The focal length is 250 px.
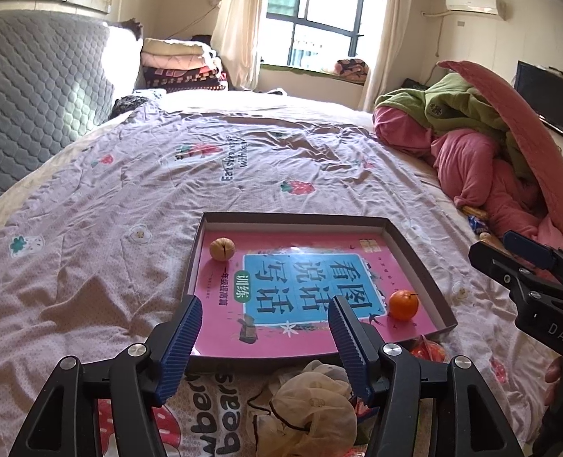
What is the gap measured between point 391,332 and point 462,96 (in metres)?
0.852

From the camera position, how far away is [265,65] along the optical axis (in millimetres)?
2325

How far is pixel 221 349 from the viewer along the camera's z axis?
216 mm

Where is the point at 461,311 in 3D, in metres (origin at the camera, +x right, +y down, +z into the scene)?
(0.269, 0.120, 0.291)

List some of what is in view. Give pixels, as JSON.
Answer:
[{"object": "tray", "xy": [415, 253]}]

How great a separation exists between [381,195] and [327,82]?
2575 mm

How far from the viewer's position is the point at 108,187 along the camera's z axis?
1.325 feet

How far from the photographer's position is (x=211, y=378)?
18.9 centimetres

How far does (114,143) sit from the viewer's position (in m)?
0.562

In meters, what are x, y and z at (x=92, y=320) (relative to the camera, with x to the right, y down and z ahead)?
(-0.211, 0.103, 0.211)

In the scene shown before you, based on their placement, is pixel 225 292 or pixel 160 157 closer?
pixel 225 292

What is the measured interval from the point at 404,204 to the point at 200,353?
1.677 ft

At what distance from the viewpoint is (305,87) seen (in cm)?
253.6

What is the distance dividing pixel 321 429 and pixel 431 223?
0.485m

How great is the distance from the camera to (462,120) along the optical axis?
2.139ft

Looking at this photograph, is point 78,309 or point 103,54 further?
point 103,54

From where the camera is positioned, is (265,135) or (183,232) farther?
(265,135)

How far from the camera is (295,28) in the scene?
260.9 cm
